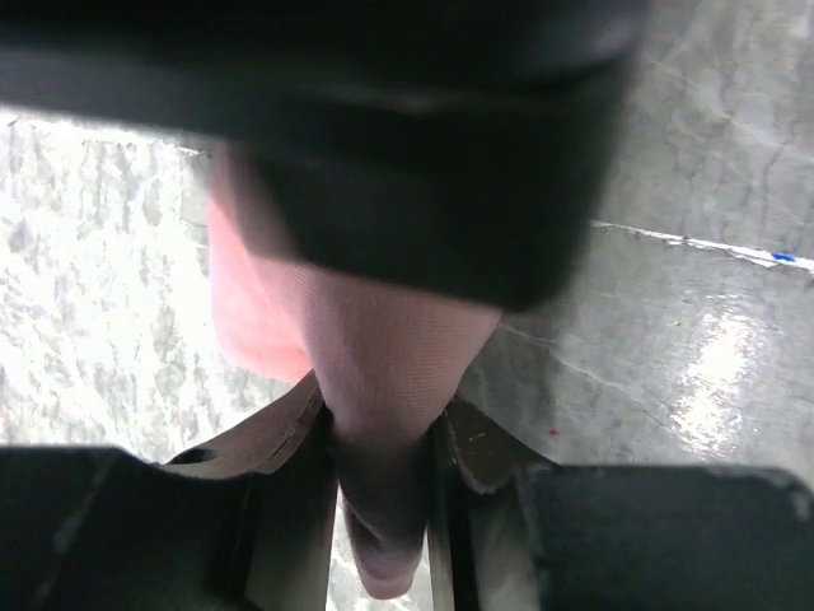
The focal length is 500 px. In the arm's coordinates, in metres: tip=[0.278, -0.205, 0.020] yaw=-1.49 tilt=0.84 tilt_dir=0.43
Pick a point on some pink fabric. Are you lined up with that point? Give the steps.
Pink fabric: pixel (400, 369)
Where the gripper would land if lowered straight down: (397, 362)
Gap right in the picture ≈ 0.023 m
Gap up in the picture ≈ 0.011 m
Picture right, in the arm's axes = (cos(yaw), sin(yaw)) = (cos(-1.49), sin(-1.49)) = (0.081, -0.997)
Picture up, in the arm's axes = (-sin(yaw), cos(yaw)) = (0.997, 0.081)
Move = gap right × picture right + gap up × picture up = 0.023 × (0.081, -0.997) + 0.011 × (0.997, 0.081) = (0.013, -0.022) m
New position = tip + move = (0.278, -0.205) + (0.013, -0.022) = (0.291, -0.227) m
Distance to move = √(0.013² + (-0.022)²) = 0.026 m
Lined up (within 0.02 m)? 0.026 ≥ 0.02, so no
